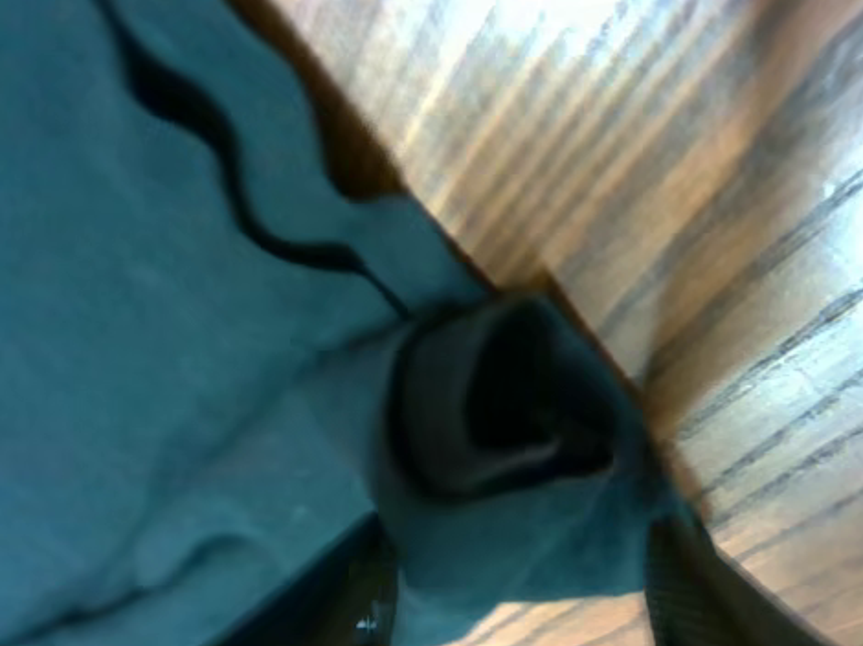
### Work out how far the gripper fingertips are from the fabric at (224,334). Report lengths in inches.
2.5 inches

